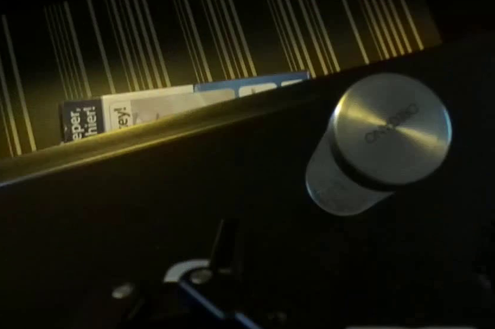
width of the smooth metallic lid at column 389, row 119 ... 4 cm
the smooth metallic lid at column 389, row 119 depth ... 16 cm
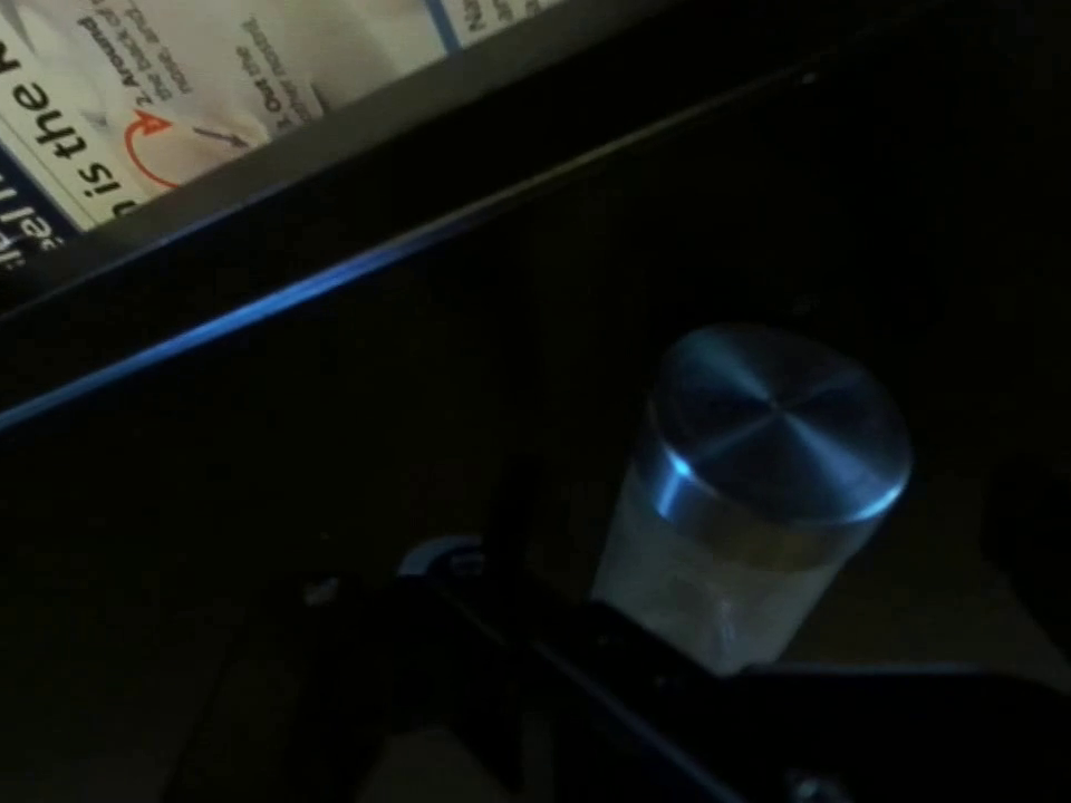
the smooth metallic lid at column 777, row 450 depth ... 13 cm
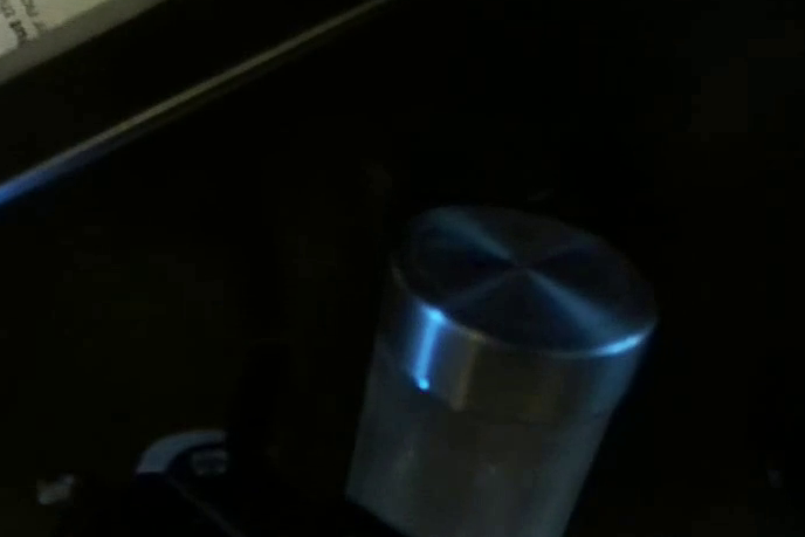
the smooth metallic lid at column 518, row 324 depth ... 13 cm
